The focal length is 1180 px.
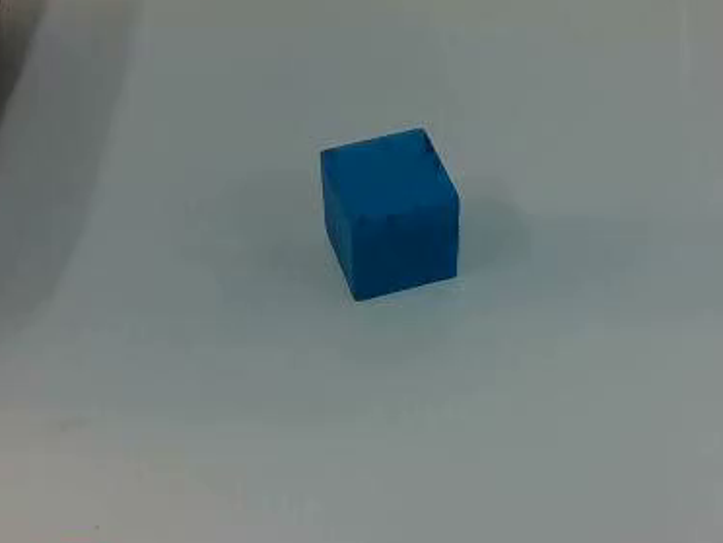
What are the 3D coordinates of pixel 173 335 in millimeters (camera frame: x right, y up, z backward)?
(-82, -28, -523)

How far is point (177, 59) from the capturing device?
668 millimetres

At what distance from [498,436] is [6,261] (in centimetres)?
24.7

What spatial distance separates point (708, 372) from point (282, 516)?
18.8 centimetres

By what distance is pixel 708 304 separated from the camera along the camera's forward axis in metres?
0.521

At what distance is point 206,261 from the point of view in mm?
555

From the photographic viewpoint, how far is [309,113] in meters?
0.630

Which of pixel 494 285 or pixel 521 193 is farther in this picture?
pixel 521 193

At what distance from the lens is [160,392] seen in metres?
0.501

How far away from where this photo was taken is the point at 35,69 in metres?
0.666

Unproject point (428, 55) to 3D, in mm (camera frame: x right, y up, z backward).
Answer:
(37, 118, -661)

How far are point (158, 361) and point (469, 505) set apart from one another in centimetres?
15.2

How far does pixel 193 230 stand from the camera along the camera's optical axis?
570 millimetres

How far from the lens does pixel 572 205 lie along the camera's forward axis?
0.571m

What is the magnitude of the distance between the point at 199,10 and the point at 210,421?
300 millimetres

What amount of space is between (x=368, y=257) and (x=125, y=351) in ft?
0.371

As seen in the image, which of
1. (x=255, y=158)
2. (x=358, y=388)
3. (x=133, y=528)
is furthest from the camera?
(x=255, y=158)

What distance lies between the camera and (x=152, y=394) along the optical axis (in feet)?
1.641

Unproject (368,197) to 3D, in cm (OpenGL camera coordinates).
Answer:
(0.3, 3.1, -50.5)

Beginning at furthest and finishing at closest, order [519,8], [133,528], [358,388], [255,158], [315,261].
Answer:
[519,8] → [255,158] → [315,261] → [358,388] → [133,528]

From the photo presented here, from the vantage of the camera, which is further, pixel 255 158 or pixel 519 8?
pixel 519 8

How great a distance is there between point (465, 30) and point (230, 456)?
1.018ft

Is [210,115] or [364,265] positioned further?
[210,115]
